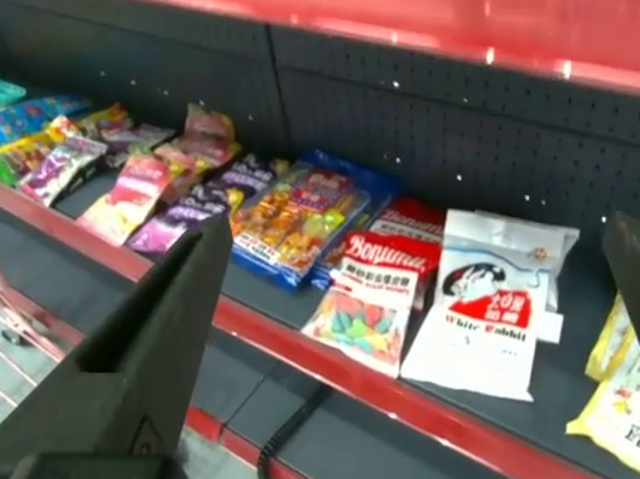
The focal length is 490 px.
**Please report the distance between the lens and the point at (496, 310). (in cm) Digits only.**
52.7

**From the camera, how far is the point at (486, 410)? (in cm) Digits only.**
48.9

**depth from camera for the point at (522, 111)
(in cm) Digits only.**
56.7

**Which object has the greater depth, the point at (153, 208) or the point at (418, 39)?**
point at (153, 208)

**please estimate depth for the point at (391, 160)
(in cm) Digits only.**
73.5

